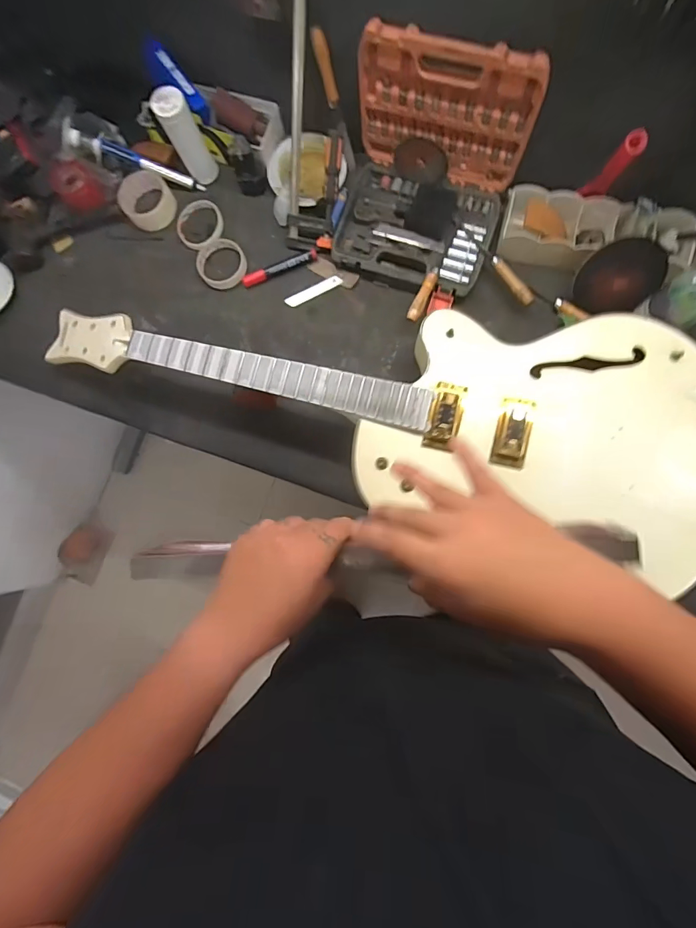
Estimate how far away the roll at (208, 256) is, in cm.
72.8
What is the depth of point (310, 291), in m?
0.720
